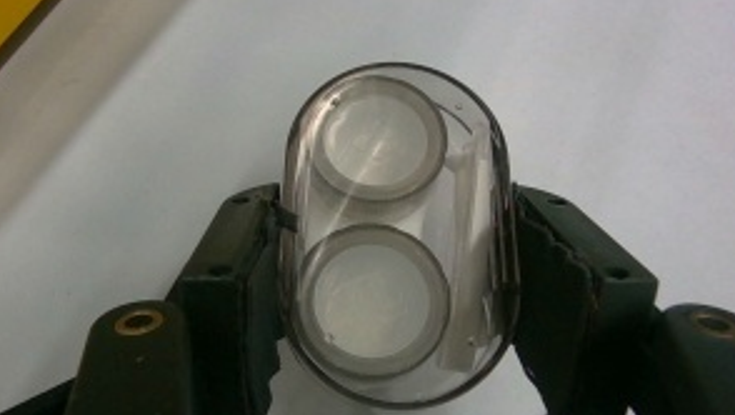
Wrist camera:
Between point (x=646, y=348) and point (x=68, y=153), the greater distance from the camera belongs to point (x=68, y=153).
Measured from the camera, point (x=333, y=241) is 0.08m away.
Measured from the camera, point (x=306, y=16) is 0.18m away.
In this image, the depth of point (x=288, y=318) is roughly 0.08m.
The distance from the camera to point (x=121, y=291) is 0.14m.
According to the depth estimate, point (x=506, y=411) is 0.14m from the camera.
